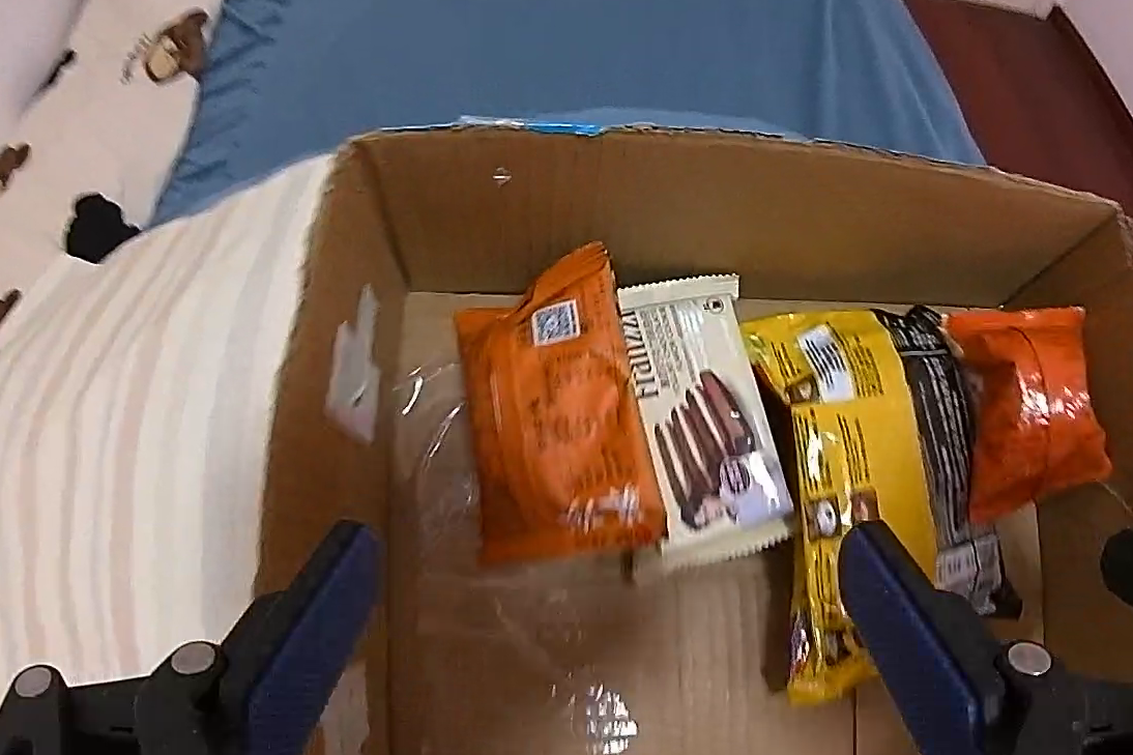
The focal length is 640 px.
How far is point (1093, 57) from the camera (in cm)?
141.4
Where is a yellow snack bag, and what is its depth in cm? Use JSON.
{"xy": [841, 473], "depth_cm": 22.7}
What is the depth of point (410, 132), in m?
0.178
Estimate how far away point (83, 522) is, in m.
0.220
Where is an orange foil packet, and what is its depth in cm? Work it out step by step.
Position in the image: (557, 417)
Edges: (541, 272), (574, 554)
Size in pixels = √((574 - 541)² + (554 - 272)²) = 284 px
Real size ≈ 10.1 cm
Distance from the camera = focal length · real size / size in pixels = 640 · 10.1 / 284 = 22.8 cm
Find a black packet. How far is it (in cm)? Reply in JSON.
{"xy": [950, 442], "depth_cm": 23.3}
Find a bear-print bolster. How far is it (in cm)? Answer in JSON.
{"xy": [84, 100], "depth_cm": 65.8}
